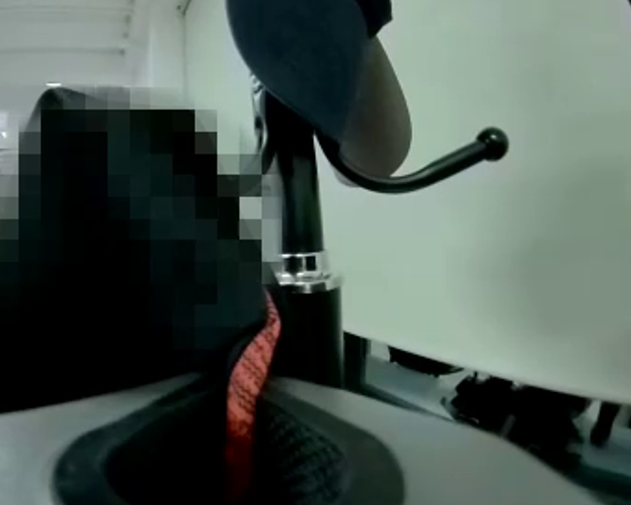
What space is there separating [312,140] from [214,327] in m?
0.127

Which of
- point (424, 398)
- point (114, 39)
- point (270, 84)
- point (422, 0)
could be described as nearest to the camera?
point (270, 84)

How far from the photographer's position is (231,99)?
3.293 feet

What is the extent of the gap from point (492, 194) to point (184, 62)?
1.797 meters

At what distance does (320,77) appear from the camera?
128 mm

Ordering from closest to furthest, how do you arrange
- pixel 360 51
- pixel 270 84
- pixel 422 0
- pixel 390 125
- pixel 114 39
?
pixel 270 84 < pixel 360 51 < pixel 390 125 < pixel 422 0 < pixel 114 39

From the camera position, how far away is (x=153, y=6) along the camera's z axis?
1236mm

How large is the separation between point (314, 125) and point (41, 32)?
2998mm

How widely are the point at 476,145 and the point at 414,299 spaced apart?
1.339 feet

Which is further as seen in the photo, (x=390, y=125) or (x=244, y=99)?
(x=244, y=99)

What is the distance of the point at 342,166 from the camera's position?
0.179 metres

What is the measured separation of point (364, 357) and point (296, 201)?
0.977 metres

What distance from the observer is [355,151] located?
20.3 cm

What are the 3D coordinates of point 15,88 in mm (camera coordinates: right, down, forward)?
(-2605, -1516, 1341)

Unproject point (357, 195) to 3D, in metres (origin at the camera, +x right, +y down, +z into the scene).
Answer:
(0.092, -0.120, 0.608)

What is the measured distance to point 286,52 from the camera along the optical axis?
0.374ft

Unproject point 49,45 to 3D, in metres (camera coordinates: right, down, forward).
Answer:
(-2.223, -1.871, 1.355)

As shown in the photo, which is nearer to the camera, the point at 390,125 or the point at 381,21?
the point at 381,21

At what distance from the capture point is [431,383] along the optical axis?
3.315 feet

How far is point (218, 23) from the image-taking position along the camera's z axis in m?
1.034

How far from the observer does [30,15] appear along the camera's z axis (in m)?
0.991

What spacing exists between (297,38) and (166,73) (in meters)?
1.787

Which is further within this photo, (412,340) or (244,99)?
(244,99)
